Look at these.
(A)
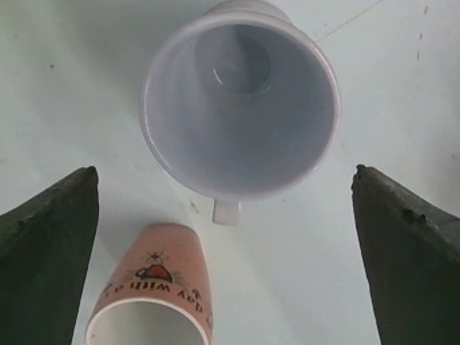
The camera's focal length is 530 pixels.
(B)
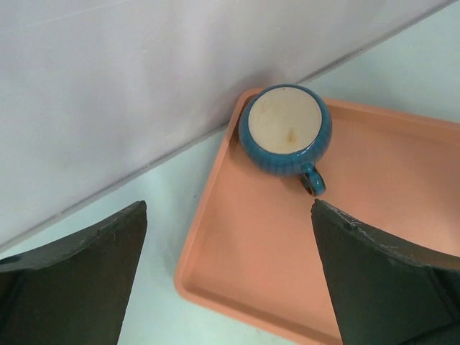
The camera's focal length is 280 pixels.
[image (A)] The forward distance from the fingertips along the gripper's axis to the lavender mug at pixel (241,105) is four inches.
